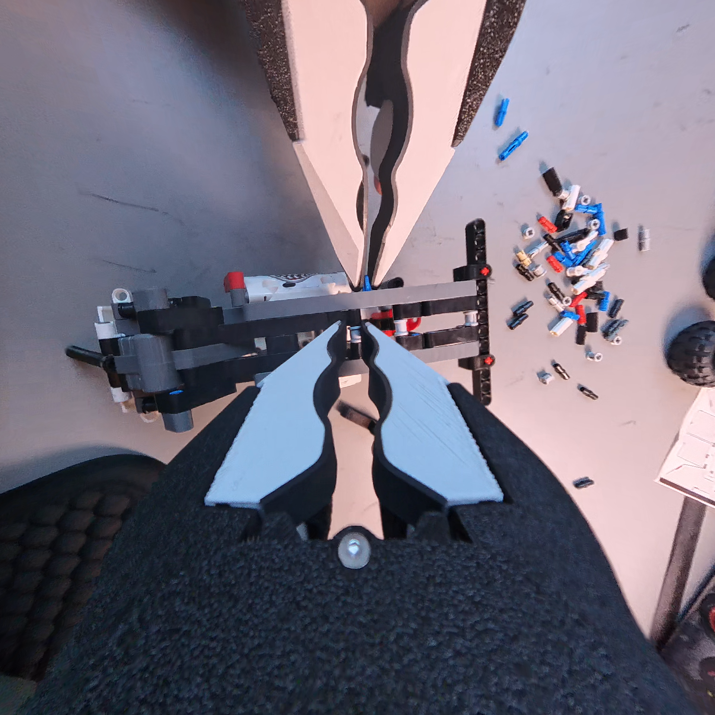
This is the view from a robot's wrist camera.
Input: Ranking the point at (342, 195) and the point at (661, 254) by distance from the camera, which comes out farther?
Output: The more distant is the point at (661, 254).
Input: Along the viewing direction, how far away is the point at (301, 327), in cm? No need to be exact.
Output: I'd estimate 14 cm.
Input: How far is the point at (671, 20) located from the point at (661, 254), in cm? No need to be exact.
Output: Close to 17 cm.
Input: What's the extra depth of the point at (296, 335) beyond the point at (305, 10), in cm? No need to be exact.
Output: Estimated 6 cm.
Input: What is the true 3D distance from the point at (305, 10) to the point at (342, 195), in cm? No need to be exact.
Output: Just about 5 cm.
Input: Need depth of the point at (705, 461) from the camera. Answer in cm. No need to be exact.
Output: It's 28 cm away.
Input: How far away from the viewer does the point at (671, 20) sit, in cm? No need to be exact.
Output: The depth is 22 cm.
